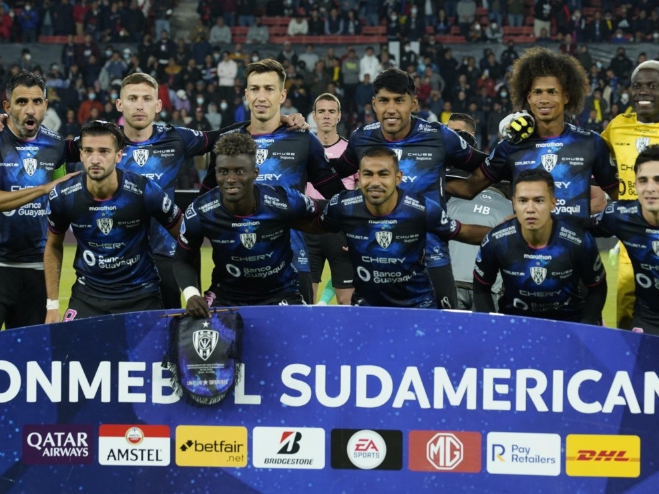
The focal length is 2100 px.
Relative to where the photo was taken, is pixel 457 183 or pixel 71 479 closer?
pixel 71 479

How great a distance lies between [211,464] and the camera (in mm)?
9769

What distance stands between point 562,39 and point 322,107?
3628 cm

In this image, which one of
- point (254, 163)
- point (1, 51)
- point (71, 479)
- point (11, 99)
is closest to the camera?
point (71, 479)

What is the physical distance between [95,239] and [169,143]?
1.93 meters

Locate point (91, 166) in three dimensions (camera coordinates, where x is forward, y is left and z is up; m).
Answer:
(11.95, 1.35, 0.46)

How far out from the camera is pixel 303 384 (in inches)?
383

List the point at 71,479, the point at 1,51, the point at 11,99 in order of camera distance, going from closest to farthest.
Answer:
the point at 71,479 → the point at 11,99 → the point at 1,51

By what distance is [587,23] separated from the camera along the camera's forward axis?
188ft

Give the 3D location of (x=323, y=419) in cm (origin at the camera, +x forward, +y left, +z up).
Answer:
(973, 3, -80)

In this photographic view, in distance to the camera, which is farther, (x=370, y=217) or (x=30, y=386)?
(x=370, y=217)

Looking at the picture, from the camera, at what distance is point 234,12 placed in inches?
2397

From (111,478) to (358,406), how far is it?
1215mm

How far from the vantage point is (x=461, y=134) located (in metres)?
15.5

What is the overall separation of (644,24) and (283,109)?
13.5 m

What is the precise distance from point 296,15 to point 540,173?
49.5 m

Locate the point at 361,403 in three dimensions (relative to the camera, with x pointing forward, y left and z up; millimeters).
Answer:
(9679, -148, -721)

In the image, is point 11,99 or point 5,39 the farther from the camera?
point 5,39

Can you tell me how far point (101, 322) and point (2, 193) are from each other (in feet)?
12.5

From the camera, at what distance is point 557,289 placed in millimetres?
11563

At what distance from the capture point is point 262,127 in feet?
45.1

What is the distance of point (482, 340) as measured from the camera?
31.3ft

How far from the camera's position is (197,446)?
9801mm
